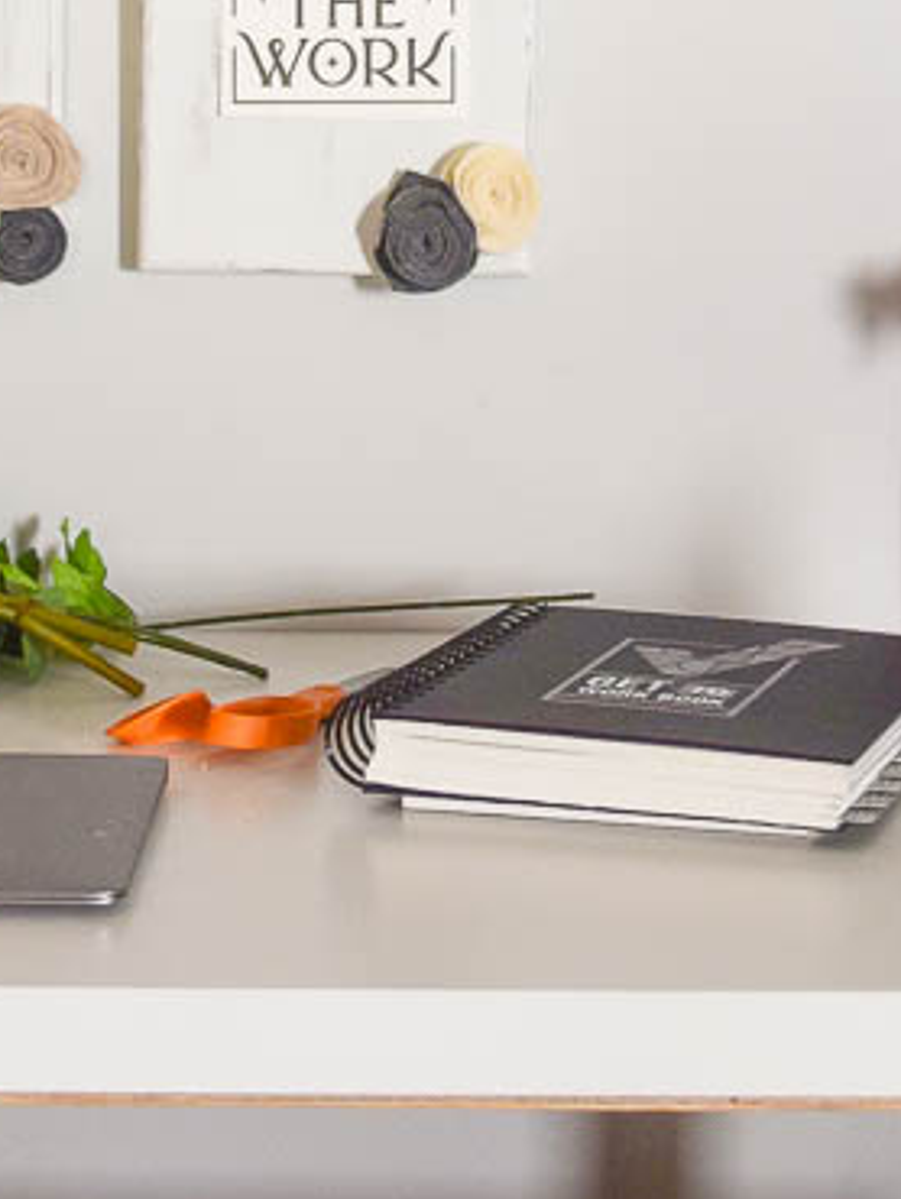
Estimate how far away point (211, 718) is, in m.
1.217
